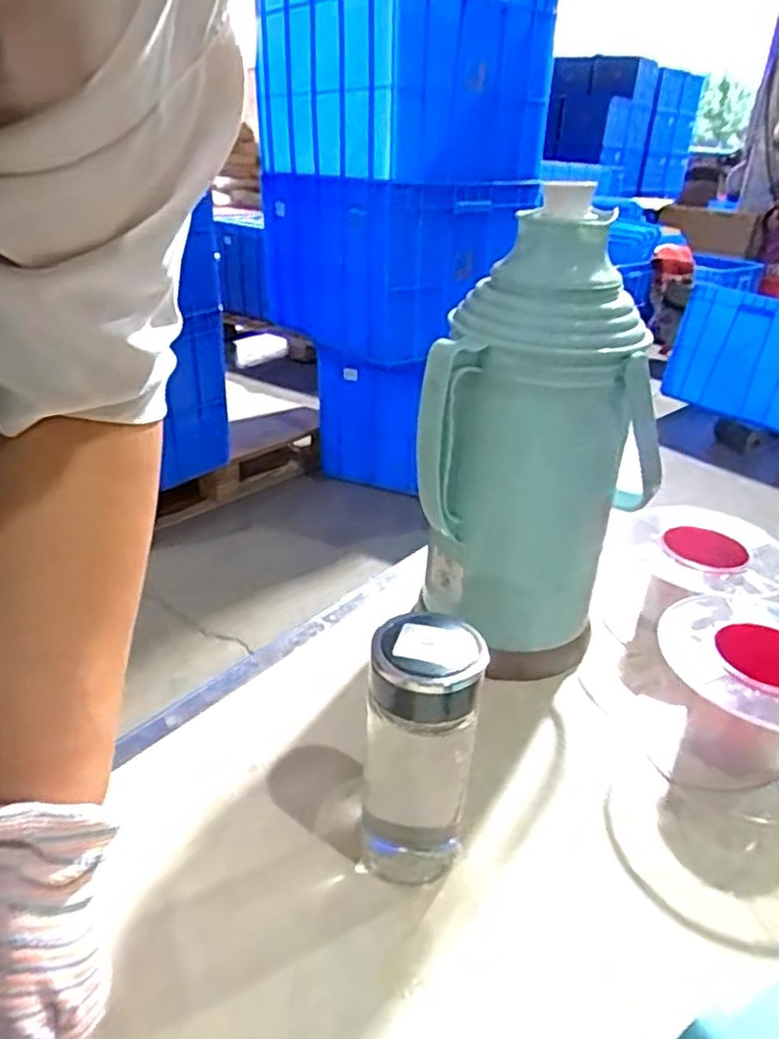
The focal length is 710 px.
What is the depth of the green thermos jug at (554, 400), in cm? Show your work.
Edges: (547, 181), (544, 679)
Actual span ≈ 39.6 cm
Span in the image = sqrt((547 - 544)^2 + (679 - 181)^2) = 498 px
Distance from the camera = focal length * actual span / span in the image = 710 * 39.6 / 498 = 56.5 cm
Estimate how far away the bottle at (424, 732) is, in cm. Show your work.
Edges: (433, 613), (409, 885)
Actual span ≈ 16.8 cm
Span in the image = sqrt((433 - 409)^2 + (885 - 613)^2) = 273 px
Distance from the camera = focal length * actual span / span in the image = 710 * 16.8 / 273 = 43.7 cm
